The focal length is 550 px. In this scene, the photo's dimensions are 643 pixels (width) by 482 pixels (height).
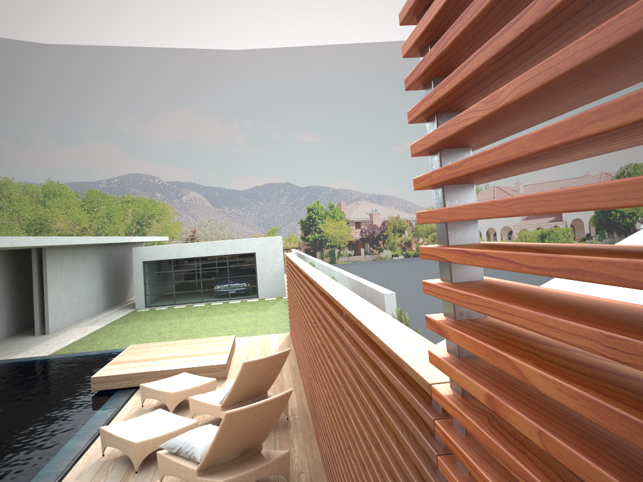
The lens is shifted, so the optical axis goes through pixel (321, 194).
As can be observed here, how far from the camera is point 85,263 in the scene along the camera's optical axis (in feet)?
76.2

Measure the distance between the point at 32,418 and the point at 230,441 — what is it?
168 inches

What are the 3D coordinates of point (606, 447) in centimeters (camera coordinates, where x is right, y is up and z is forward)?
(37, -33, 73)

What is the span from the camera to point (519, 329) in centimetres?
111

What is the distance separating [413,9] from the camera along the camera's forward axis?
1329 millimetres

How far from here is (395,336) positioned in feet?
6.61

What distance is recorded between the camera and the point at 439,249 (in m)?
1.23

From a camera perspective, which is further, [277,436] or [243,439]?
[277,436]

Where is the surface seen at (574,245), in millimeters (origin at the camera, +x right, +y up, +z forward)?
(419, -84, 920)

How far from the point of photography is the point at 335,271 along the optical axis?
14.9 metres

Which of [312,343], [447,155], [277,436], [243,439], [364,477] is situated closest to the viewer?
[447,155]

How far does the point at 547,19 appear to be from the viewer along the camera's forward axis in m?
0.74

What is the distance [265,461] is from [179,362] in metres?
4.62

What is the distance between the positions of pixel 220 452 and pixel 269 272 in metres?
21.4

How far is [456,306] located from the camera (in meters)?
1.27

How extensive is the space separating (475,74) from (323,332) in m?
3.39

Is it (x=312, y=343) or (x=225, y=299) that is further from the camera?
(x=225, y=299)

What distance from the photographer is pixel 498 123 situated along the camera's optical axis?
1014 millimetres

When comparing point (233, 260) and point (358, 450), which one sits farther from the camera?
point (233, 260)

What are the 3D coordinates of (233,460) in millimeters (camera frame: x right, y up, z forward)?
(-760, -2290, 4777)

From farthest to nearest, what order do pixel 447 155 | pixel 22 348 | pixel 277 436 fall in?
pixel 22 348 > pixel 277 436 > pixel 447 155

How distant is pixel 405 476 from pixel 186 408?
5.98 meters

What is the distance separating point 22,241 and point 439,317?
48.7 feet
